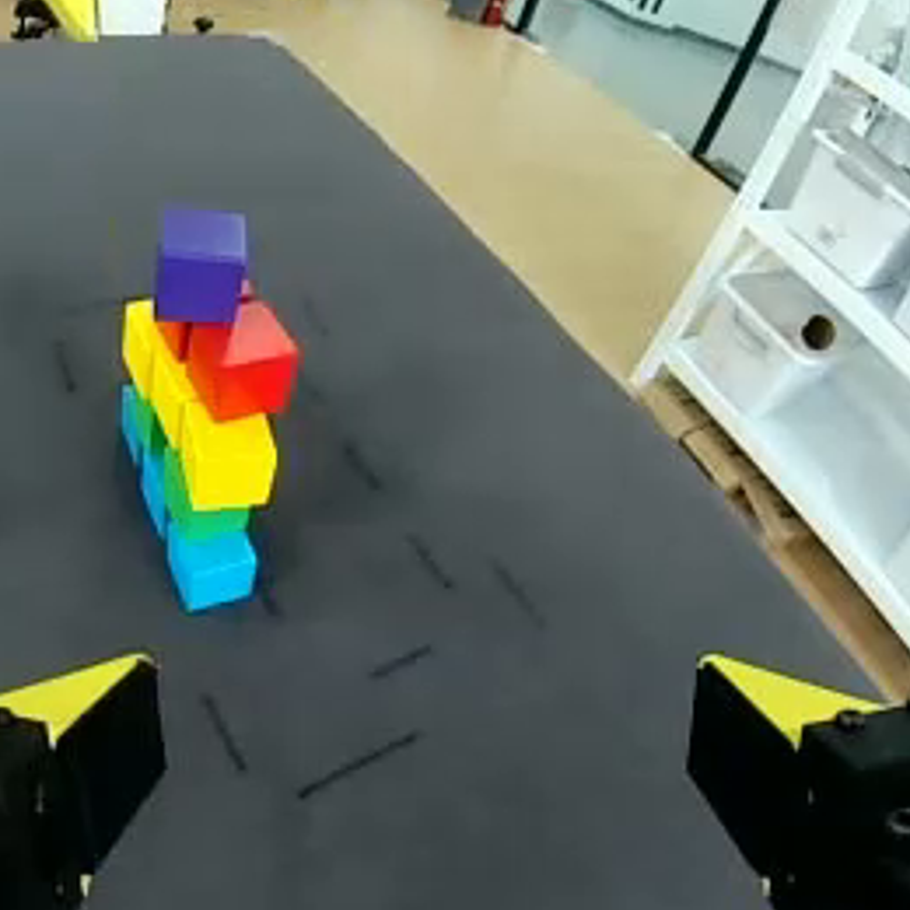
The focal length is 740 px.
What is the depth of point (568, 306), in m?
1.991
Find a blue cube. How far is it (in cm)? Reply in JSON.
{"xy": [215, 572], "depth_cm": 29.0}
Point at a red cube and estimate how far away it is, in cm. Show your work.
Location: (246, 362)
Opposite edges: (198, 387), (293, 343)
Span in the image = sqrt((293 - 198)^2 + (387 - 343)^2) = 105 px
Physical span: about 3.8 cm
Distance from the camera = focal length * physical span / span in the image = 740 * 3.8 / 105 = 26.8 cm
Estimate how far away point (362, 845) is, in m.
0.251
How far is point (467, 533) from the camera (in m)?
0.383
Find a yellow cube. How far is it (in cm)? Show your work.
Location: (225, 453)
Opposite edges: (183, 455), (274, 455)
Span in the image = 274 - 183 = 91 px
Physical span: about 3.4 cm
Distance from the camera = focal length * physical span / span in the image = 740 * 3.4 / 91 = 27.6 cm
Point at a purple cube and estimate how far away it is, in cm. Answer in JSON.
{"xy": [201, 243], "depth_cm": 23.9}
